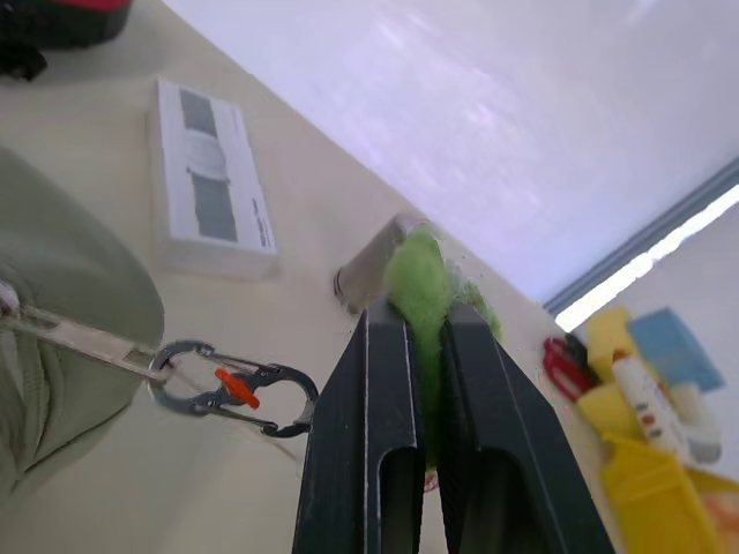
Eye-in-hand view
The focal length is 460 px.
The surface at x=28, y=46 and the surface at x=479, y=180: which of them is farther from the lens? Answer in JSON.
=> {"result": "surface at x=479, y=180"}
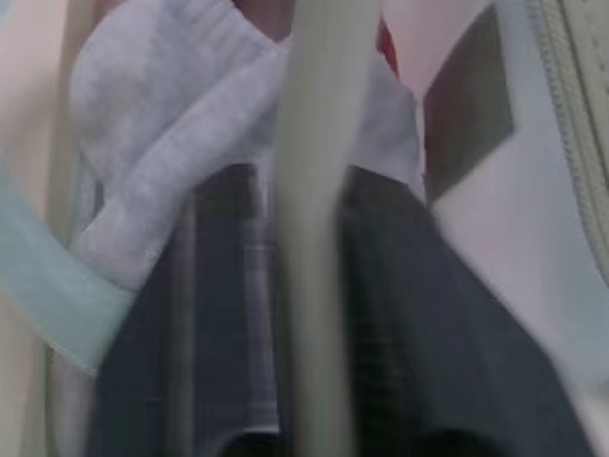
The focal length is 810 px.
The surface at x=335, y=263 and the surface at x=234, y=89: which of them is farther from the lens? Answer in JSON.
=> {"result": "surface at x=234, y=89"}
